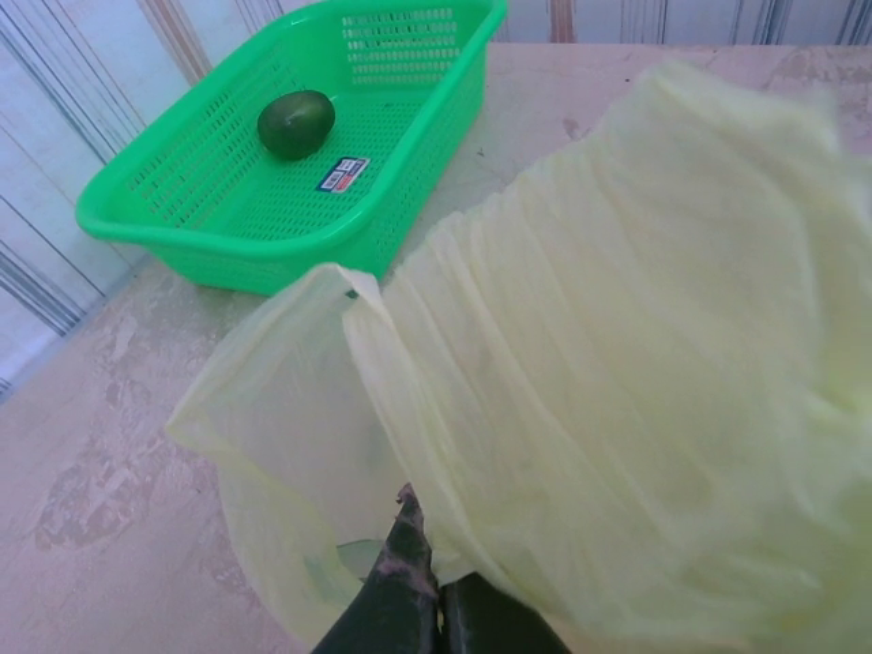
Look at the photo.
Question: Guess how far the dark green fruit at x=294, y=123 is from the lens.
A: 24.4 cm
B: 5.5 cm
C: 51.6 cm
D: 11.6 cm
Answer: C

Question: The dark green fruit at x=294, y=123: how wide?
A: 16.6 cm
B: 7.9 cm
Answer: B

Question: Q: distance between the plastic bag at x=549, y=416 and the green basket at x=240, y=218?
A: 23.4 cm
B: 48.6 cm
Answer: B

